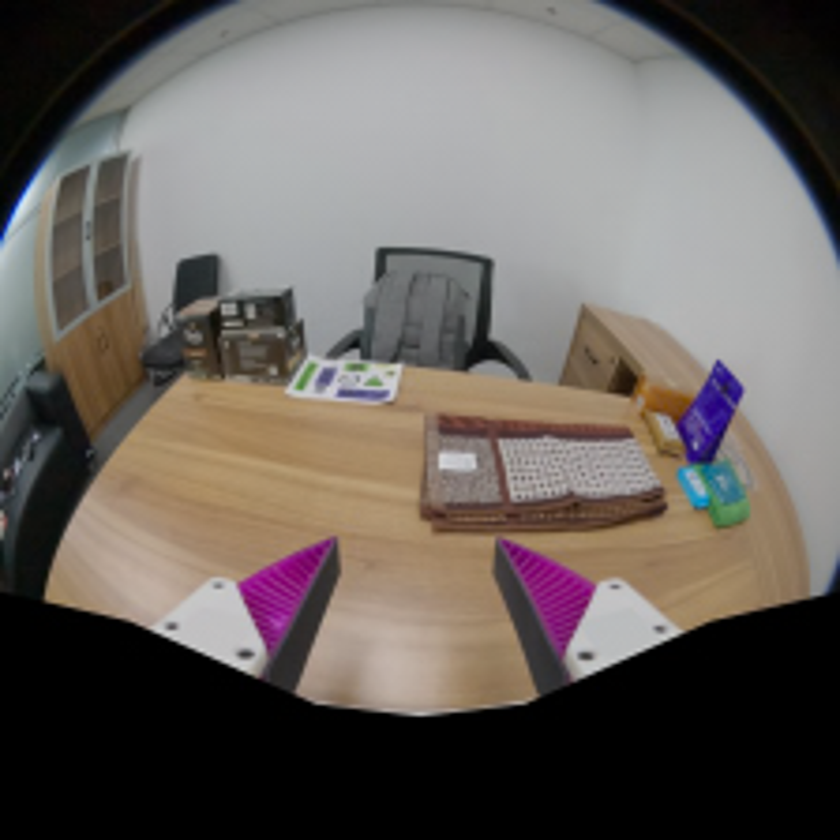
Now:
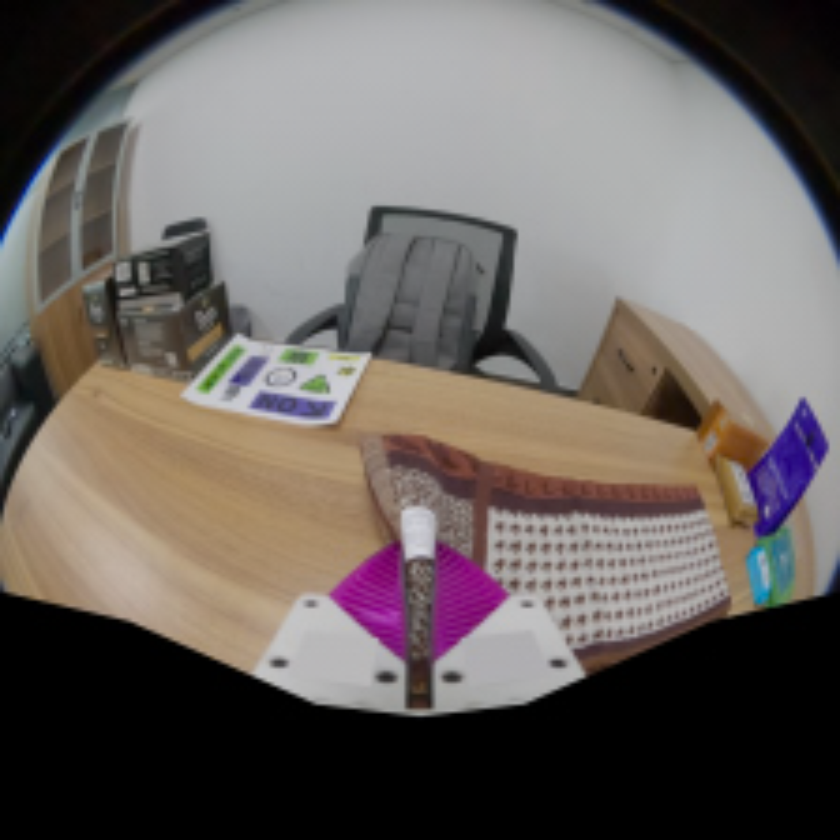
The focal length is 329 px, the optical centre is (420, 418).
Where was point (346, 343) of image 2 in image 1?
[368, 359]
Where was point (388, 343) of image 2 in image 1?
[401, 357]
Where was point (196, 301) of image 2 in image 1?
[290, 332]
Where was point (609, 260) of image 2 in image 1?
[577, 271]
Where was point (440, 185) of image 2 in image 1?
[427, 219]
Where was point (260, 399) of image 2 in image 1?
[341, 392]
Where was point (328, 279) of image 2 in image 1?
[335, 306]
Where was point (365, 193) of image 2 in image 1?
[364, 229]
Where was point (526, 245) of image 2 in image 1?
[503, 269]
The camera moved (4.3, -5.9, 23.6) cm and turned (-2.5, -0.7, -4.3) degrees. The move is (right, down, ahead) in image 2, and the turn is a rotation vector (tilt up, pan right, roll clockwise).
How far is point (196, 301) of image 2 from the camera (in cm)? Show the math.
Match in image 1: (290, 332)
Lens distortion: too large to triangulate
Estimated depth ≈ 28.4 cm
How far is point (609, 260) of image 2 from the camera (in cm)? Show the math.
Match in image 1: (577, 271)
Lens distortion: too large to triangulate
Estimated depth ≈ 116.8 cm
